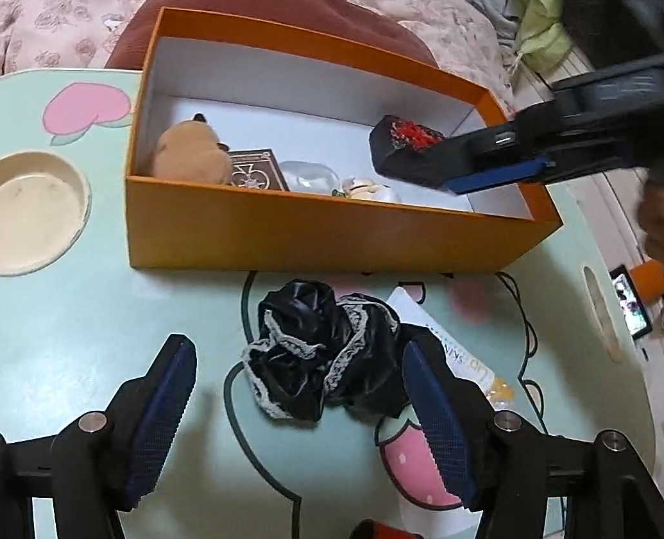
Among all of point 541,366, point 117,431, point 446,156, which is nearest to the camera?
point 117,431

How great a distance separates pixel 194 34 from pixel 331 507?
9.88 inches

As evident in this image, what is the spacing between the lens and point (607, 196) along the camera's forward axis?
697mm

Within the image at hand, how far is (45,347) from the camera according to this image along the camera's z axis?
0.441 feet

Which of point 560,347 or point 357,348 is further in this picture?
point 560,347

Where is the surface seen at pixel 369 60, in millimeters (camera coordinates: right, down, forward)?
(26, -132, 226)

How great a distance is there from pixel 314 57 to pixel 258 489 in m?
0.233

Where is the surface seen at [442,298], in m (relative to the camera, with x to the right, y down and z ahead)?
(0.069, 0.018, 0.237)

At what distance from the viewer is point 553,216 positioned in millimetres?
220

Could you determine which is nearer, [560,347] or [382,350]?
[382,350]

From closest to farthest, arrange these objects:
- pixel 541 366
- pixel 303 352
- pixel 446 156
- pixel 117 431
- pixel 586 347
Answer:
pixel 117 431, pixel 303 352, pixel 446 156, pixel 541 366, pixel 586 347

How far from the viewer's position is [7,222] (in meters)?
0.152

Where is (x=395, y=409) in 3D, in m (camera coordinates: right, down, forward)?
(0.029, 0.063, 0.167)

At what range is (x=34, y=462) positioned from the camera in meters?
0.057

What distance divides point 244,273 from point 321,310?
53mm

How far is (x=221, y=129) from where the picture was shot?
0.224m

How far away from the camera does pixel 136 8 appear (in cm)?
40.8

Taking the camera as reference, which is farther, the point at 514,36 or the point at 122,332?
the point at 514,36

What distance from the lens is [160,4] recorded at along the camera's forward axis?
0.796 ft

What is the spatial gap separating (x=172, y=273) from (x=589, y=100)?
0.205 metres

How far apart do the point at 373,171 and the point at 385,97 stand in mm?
54

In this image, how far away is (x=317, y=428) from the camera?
6.68 inches

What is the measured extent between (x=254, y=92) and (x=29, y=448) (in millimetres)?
226
